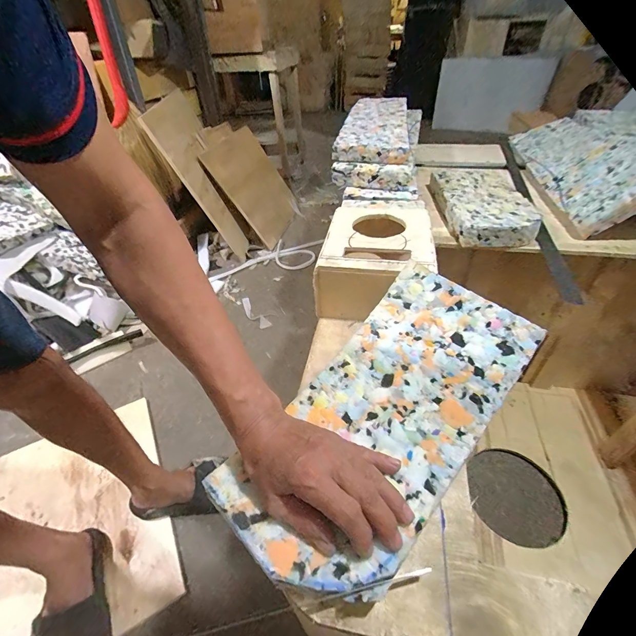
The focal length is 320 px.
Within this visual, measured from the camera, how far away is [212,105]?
1.617 meters

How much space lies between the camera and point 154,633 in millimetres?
572

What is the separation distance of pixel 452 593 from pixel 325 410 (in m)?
0.182

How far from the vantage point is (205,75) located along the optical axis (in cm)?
155.4

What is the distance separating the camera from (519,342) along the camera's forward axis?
35.0cm

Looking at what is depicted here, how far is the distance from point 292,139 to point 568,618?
2722 mm

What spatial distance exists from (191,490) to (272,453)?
0.555m

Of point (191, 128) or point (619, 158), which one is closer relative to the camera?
point (619, 158)

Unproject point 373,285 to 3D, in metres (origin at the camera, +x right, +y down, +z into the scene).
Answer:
(0.078, -0.045, 0.454)

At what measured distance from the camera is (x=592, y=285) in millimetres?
705

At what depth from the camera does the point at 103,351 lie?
1.094 metres

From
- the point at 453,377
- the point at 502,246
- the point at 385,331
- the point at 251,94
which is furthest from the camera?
the point at 251,94

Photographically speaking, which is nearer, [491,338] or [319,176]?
[491,338]

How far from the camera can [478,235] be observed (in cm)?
65.2

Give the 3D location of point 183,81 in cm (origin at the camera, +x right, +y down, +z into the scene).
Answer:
(-60.7, -107.2, 146.2)

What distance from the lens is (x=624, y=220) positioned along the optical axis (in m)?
0.667

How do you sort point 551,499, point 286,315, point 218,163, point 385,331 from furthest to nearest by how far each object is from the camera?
1. point 218,163
2. point 286,315
3. point 551,499
4. point 385,331

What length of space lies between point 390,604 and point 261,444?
6.30 inches

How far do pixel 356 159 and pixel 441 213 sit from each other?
24.4 centimetres

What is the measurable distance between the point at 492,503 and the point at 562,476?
0.173m

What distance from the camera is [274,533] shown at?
268 mm

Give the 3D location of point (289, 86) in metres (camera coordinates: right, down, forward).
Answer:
(-0.213, -1.706, 2.378)

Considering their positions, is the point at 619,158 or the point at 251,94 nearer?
the point at 619,158
